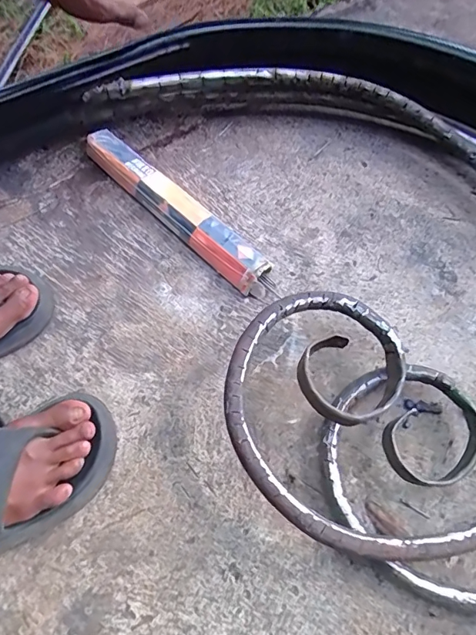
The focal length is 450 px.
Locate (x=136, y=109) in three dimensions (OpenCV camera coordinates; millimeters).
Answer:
(-140, -288, 625)

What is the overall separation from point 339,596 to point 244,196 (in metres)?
0.47

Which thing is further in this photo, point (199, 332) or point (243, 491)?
point (199, 332)

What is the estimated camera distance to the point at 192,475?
474 mm

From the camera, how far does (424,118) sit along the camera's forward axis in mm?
610

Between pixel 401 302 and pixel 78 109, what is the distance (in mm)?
485

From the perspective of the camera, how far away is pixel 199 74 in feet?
1.93

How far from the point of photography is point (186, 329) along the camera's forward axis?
0.54 m

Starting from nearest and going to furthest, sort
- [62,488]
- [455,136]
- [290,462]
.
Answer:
[62,488] → [290,462] → [455,136]

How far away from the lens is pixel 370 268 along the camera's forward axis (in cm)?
57.1

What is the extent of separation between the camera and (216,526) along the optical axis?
455mm

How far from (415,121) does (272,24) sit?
0.24m

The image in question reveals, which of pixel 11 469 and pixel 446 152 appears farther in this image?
pixel 446 152

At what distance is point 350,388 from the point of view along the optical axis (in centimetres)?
48.4

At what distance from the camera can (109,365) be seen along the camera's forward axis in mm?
518

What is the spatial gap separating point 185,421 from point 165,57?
457 mm

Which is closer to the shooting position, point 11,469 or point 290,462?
point 11,469

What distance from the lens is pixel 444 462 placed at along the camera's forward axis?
1.591 ft

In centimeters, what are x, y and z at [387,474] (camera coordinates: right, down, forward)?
(15.8, 16.6, 47.8)

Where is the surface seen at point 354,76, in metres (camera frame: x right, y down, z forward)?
(0.157, -0.324, 0.607)

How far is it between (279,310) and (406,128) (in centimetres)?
36.8

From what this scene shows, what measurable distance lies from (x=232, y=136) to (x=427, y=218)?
293mm

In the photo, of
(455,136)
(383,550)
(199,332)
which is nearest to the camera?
(383,550)
